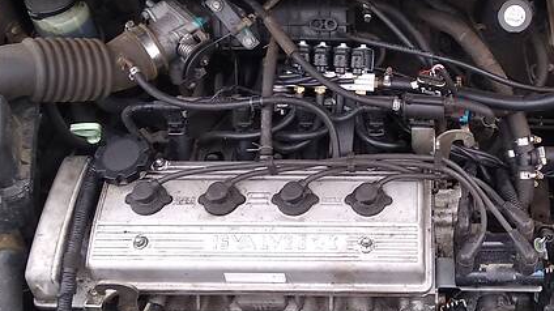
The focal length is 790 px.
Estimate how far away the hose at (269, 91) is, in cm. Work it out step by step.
Edges: (271, 36), (264, 160)
Real size ≈ 15.9 cm
Size in pixels = sqrt((271 - 264)^2 + (160 - 36)^2) = 124 px
Depth = focal length * real size / size in pixels = 790 * 15.9 / 124 = 101.3 cm
